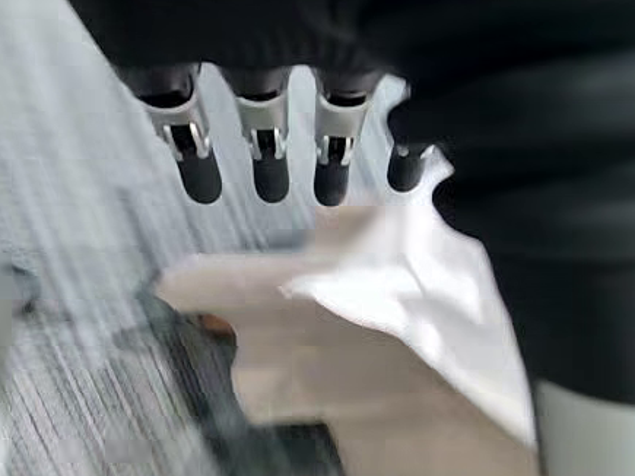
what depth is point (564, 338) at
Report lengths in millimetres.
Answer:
About 69 mm.
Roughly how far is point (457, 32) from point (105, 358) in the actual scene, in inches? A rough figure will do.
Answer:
About 23 in.
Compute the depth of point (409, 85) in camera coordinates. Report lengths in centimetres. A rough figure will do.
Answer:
About 7 cm.
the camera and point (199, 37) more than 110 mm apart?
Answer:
Nope.
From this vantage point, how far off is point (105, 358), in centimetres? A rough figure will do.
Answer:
About 54 cm.
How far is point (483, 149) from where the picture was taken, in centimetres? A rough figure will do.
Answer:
About 6 cm.
